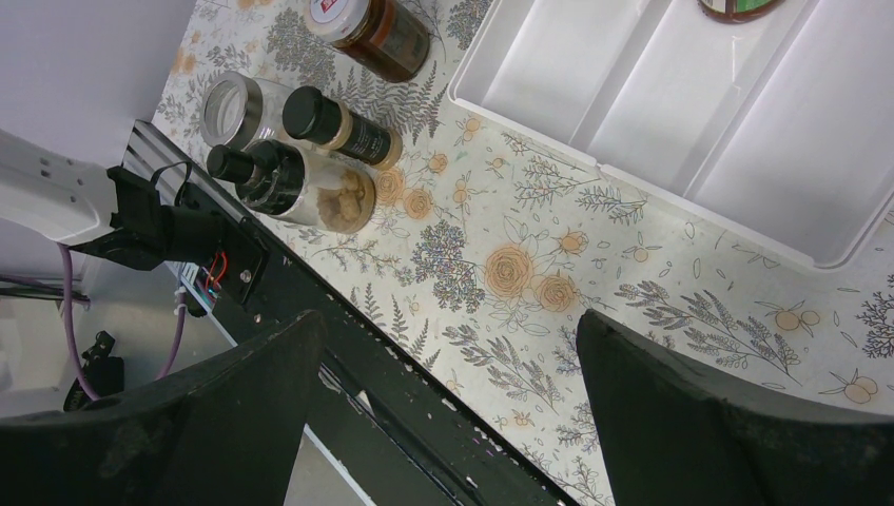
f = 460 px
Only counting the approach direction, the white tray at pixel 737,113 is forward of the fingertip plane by 16 cm.
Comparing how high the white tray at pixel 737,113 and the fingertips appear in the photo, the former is higher.
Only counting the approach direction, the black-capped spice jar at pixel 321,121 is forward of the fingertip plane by 21 cm.
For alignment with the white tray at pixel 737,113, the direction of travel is right.
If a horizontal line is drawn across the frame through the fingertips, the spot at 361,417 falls below it.
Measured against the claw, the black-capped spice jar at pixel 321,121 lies left.
